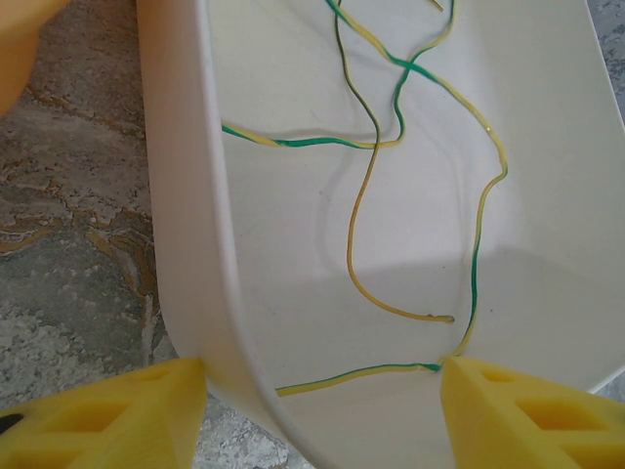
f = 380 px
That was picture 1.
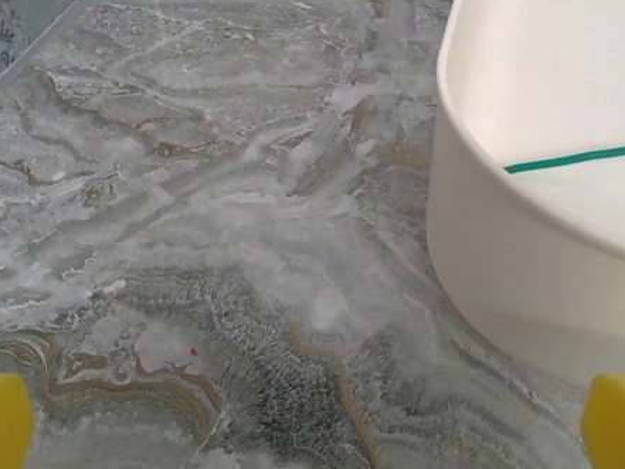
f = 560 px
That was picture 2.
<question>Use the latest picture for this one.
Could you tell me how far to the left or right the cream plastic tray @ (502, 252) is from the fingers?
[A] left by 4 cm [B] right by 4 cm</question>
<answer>B</answer>
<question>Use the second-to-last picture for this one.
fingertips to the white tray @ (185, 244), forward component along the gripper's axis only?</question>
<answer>1 cm</answer>
